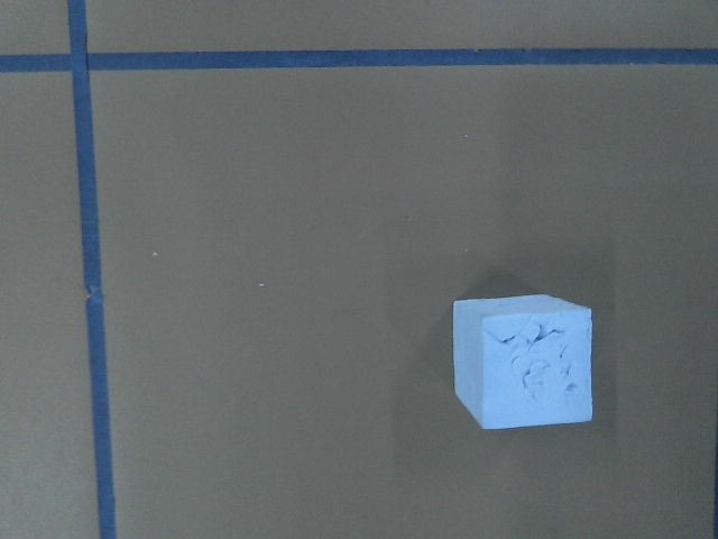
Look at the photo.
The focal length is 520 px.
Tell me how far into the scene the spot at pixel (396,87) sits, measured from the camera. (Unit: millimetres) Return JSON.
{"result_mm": 317}

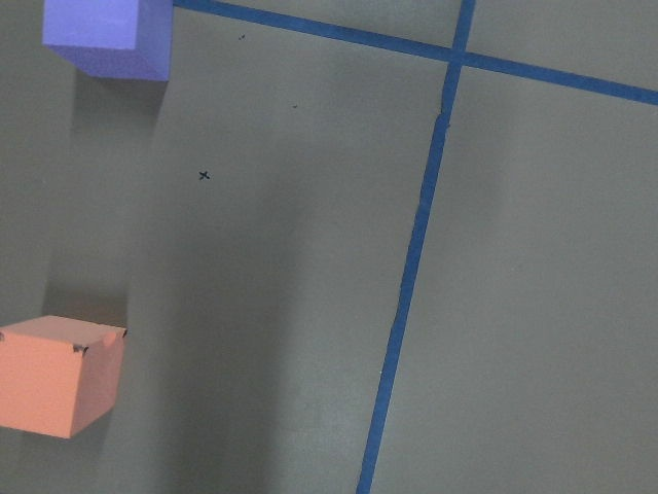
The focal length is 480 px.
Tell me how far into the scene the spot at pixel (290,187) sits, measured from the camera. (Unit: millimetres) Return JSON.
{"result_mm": 354}

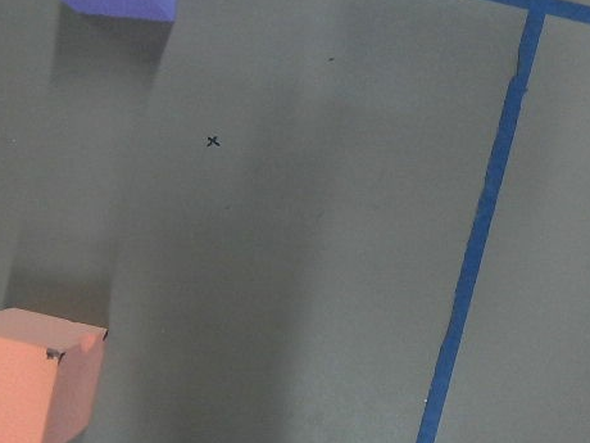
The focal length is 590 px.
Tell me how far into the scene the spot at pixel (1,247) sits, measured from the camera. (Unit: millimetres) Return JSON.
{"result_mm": 364}

